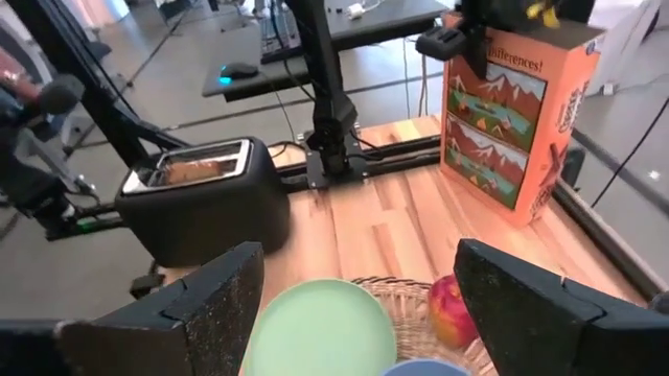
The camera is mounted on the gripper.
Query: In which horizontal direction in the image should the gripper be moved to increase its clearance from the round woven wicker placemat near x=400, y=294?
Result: Left
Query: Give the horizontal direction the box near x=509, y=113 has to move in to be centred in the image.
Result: Left
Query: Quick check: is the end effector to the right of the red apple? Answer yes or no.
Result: No
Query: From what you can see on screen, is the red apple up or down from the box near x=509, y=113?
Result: Down
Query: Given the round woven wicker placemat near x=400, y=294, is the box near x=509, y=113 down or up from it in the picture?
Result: Up
